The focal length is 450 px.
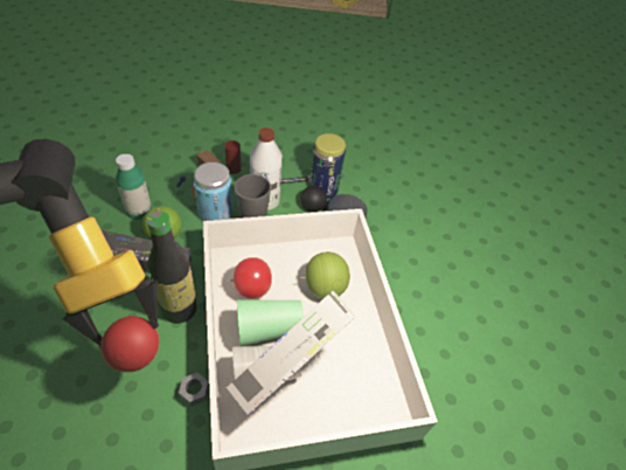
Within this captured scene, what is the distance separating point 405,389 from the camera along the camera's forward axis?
0.71 metres

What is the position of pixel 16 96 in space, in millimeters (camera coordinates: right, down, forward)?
(-760, -355, 1135)

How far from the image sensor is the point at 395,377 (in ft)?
2.44

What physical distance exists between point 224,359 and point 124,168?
389mm

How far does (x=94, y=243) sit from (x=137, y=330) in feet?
0.41

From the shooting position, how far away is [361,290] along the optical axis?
2.769ft

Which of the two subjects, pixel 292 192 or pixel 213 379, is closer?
pixel 213 379

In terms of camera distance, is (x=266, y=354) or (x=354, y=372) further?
(x=354, y=372)

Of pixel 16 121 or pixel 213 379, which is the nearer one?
pixel 213 379

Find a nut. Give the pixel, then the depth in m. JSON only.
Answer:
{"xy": [197, 396], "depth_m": 0.674}

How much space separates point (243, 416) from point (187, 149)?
63.8 cm

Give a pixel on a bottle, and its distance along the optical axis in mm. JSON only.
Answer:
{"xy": [132, 187], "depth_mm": 843}

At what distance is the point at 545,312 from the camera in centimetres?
85.4

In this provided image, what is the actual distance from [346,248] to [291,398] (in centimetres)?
31.7

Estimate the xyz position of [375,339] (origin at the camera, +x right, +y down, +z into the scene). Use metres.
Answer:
(0.106, 0.178, 0.782)

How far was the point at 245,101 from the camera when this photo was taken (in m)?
1.21

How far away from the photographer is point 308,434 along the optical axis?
0.67 metres

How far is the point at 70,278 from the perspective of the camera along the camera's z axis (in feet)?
1.88

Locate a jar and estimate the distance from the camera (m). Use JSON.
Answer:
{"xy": [213, 192], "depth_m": 0.847}

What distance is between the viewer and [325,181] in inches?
37.34
